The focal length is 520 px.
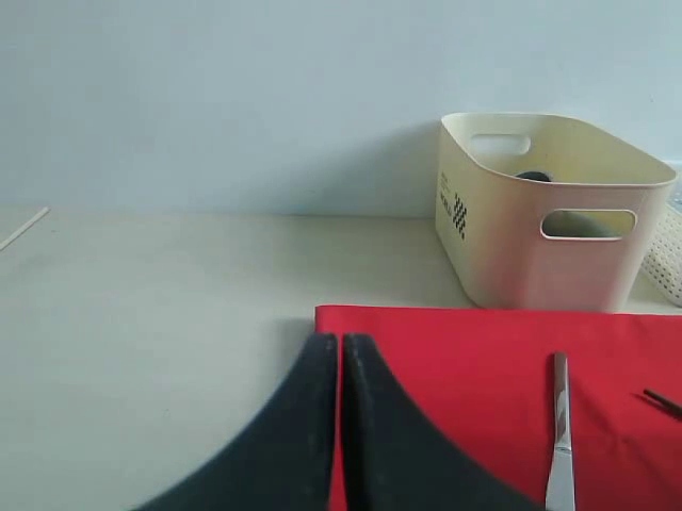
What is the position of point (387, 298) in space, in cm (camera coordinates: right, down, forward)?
(4.9, 6.8, 53.1)

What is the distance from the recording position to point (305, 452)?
0.07 metres

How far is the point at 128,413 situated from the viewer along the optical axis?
38.9 cm

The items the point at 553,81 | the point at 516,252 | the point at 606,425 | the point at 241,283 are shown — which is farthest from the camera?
the point at 553,81

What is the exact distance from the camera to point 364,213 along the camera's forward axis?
708 mm

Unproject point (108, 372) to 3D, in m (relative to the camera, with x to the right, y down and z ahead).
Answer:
(-0.187, 0.113, 0.428)

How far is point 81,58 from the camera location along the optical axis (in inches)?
24.28

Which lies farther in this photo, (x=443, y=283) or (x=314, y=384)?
(x=443, y=283)

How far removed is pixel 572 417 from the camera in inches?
14.87

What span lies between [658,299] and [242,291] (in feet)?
1.42

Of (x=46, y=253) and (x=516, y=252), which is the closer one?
(x=516, y=252)

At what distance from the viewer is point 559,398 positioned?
39.2cm

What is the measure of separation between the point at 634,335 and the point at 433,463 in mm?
475

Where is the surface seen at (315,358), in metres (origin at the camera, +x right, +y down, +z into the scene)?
(-0.005, 0.025, 0.103)

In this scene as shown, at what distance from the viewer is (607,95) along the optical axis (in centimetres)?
64.6

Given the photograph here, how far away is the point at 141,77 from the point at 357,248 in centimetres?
32.7

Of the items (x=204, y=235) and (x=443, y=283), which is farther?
(x=204, y=235)

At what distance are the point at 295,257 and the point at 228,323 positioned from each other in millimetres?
142

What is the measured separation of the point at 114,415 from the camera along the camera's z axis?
15.24 inches

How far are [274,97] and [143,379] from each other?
0.36 meters

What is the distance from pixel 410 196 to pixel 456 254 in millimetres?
150

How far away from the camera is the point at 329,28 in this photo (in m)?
0.60

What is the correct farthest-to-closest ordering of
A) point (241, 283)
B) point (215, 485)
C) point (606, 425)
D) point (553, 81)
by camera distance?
point (553, 81)
point (241, 283)
point (606, 425)
point (215, 485)
